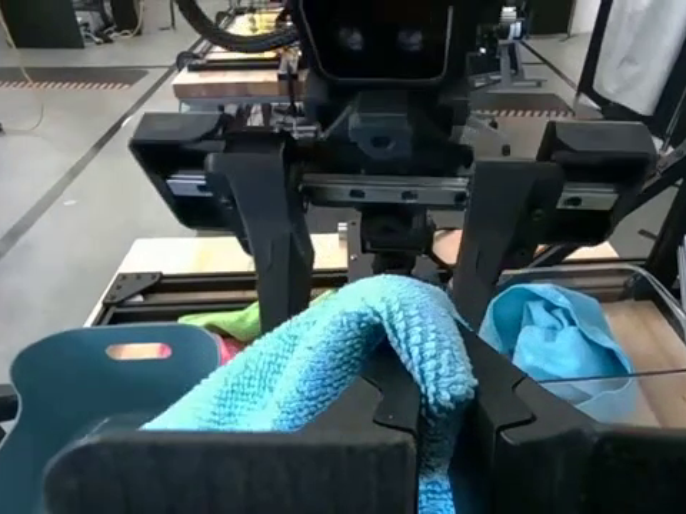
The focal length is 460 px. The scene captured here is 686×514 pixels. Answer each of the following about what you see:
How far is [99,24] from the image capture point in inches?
197.02

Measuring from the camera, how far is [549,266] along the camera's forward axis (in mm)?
610

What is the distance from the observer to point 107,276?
85.03 inches

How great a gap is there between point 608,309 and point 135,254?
696 mm

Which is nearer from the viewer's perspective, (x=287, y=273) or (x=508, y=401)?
(x=508, y=401)

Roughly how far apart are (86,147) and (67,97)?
1078 millimetres

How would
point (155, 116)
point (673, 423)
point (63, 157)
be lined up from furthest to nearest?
point (63, 157)
point (673, 423)
point (155, 116)

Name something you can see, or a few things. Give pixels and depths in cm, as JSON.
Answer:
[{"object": "blue towel", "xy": [430, 350], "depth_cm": 7.5}]

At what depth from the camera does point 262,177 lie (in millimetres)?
158

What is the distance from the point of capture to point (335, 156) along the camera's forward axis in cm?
17.6

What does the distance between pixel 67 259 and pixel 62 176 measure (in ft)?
2.93

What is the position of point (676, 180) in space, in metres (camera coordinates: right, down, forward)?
(0.386, -0.089, 0.498)

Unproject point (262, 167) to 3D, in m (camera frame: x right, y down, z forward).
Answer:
(-0.026, -0.030, 0.157)

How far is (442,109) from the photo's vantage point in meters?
0.16

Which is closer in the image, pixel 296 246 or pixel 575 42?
pixel 296 246

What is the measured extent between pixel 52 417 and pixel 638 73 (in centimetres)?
363.5

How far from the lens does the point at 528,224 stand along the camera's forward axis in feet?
0.51

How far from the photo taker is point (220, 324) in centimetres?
54.6
